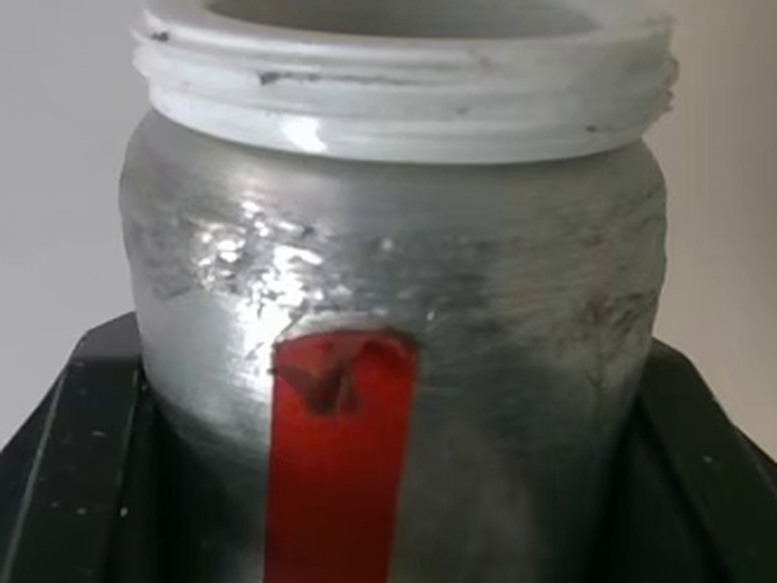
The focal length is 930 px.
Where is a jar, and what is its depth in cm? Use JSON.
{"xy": [395, 392], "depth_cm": 6.1}
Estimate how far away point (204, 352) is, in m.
0.066
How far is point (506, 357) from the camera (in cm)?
6.1
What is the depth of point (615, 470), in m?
0.074
